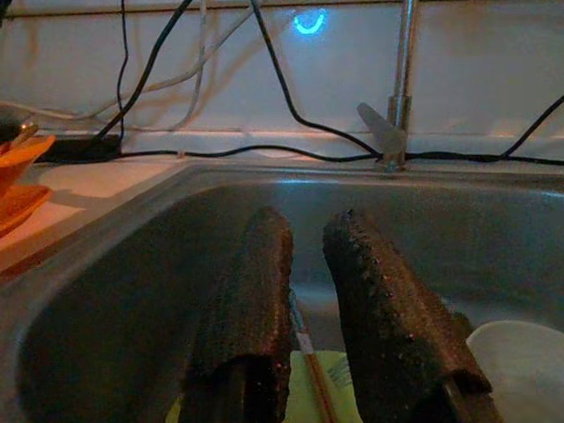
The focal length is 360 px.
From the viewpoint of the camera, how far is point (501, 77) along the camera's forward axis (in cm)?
43.7

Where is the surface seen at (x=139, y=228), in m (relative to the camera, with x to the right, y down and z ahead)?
(-0.119, 0.021, 0.296)

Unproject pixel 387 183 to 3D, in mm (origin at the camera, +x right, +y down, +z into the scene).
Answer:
(123, -23, 407)

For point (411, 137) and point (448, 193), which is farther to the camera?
point (411, 137)

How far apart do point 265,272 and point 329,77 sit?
1.435 ft

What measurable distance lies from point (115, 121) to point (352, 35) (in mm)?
331

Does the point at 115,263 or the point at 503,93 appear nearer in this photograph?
the point at 115,263

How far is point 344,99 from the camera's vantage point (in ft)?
1.535

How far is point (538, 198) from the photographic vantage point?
37.0cm

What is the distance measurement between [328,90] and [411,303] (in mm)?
440

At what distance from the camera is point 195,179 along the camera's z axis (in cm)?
41.7

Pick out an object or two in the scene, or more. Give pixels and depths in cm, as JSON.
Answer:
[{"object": "thin stick-like utensil", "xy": [309, 360], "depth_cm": 36.5}]

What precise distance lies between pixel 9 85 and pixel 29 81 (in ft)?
0.131

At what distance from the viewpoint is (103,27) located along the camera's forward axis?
0.479 meters

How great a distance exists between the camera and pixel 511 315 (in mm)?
392

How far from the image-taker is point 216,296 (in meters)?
0.068

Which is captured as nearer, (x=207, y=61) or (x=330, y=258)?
(x=330, y=258)

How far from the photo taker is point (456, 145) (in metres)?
0.468
